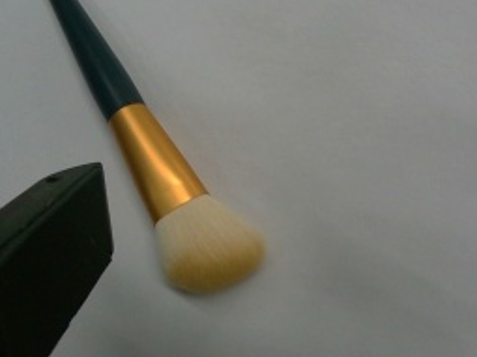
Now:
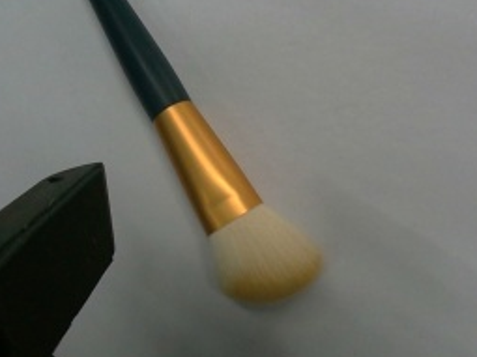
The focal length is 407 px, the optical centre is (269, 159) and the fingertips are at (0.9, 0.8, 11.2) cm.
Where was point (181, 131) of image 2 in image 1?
[132, 128]
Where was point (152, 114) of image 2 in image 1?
[107, 116]
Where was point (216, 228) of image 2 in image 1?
[161, 216]
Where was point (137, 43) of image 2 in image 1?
[99, 57]
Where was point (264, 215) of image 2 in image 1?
[207, 203]
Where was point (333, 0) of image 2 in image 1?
[277, 22]
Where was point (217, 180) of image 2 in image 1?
[164, 172]
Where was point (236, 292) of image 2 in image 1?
[179, 276]
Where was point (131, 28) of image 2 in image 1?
[96, 46]
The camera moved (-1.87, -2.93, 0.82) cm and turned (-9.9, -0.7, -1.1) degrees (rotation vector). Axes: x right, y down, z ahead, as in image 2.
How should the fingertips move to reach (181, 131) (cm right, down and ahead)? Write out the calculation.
Match in image 1: (132, 128)
Lens distortion: small
Without the rotation = (132, 128) rotated by (9.9, 0.7, 1.1) degrees = (135, 53)
Parallax in y = 53 - 131 = -78 px
Pixels from centre = 53 - 159 = -106 px
Depth = (focal length × move down - pixels from centre × move ahead) / parallax = (407 × (-2.93) - (-106) × 0.82) / (-78) = (-1192.51 - (-86.92)) / (-78) = -1105.59 / (-78) = 14.2 cm
Right of the camera = (x - centre x) × depth / focal length = (181 - 269) × 14.2 / 407 = -3.1 cm
Down from the camera = (y - centre y) × depth / focal length = (131 - 159) × 14.2 / 407 = -1.0 cm
Offset = (right, down, depth) - fingertips = (-3.1, -1.0, 14.2) - (0.9, 0.8, 11.2) = (-4.0, -1.8, 3.0) cm
Would the fingertips close on that exact spot? no
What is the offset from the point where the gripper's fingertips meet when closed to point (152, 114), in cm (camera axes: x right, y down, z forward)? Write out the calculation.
Match in image 1: (107, 116)
Lens distortion: small
Without the rotation = (107, 116) rotated by (9.9, 0.7, 1.1) degrees = (109, 40)
Parallax in y = 40 - 114 = -74 px
Pixels from centre = 40 - 159 = -119 px
Depth = (focal length × move down - pixels from centre × move ahead) / parallax = (407 × (-2.93) - (-119) × 0.82) / (-74) = (-1192.51 - (-97.58)) / (-74) = -1094.93 / (-74) = 14.8 cm
Right of the camera = (x - centre x) × depth / focal length = (152 - 269) × 14.8 / 407 = -4.3 cm
Down from the camera = (y - centre y) × depth / focal length = (114 - 159) × 14.8 / 407 = -1.6 cm
Offset = (right, down, depth) - fingertips = (-4.3, -1.6, 14.8) - (0.9, 0.8, 11.2) = (-5.2, -2.4, 3.6) cm
Would the fingertips close on that exact spot? no
